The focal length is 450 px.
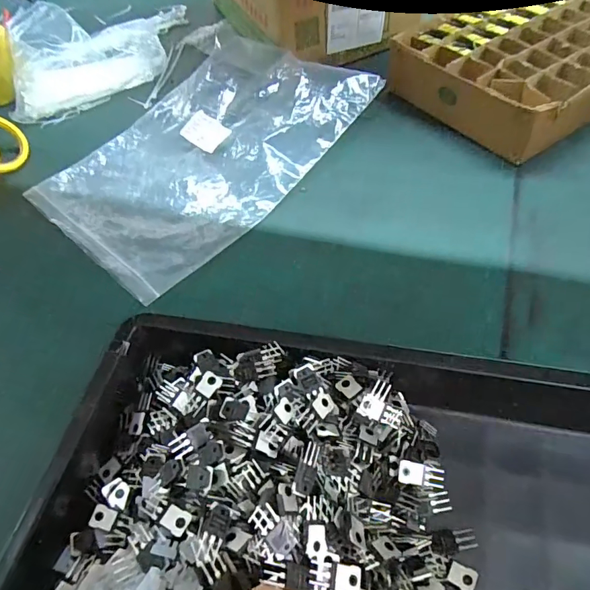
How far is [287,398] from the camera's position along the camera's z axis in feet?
1.090

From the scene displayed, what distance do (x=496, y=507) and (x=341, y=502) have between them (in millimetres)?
124

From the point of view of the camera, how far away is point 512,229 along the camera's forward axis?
1.648ft

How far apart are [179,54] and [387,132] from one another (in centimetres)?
46.6

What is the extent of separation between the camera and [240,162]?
607 millimetres

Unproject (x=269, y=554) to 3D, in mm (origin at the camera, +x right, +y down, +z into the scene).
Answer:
(-16, 162, 278)

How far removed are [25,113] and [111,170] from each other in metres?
0.268

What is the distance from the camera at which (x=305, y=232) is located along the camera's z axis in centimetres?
54.7

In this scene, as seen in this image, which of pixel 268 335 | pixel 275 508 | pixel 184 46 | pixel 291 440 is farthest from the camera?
pixel 184 46

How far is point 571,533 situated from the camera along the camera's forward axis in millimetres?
324

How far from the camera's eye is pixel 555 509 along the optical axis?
0.333 metres

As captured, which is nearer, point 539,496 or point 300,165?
point 539,496

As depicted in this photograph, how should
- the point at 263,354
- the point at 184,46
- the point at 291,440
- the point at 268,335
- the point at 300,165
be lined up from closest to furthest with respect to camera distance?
the point at 291,440
the point at 263,354
the point at 268,335
the point at 300,165
the point at 184,46

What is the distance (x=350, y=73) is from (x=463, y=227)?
276 millimetres

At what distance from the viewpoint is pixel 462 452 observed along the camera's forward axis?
361mm

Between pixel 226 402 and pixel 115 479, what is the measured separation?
109 millimetres

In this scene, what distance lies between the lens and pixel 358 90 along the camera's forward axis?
0.614 metres

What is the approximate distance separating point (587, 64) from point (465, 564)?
1.965 ft

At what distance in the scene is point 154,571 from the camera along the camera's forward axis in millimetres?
278

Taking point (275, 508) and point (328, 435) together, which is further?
point (328, 435)

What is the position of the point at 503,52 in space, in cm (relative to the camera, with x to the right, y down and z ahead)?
(28.3, -32.9, 60.5)

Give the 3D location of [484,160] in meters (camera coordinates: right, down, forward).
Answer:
(0.240, -0.170, 0.566)

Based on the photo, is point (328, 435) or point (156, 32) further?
point (156, 32)
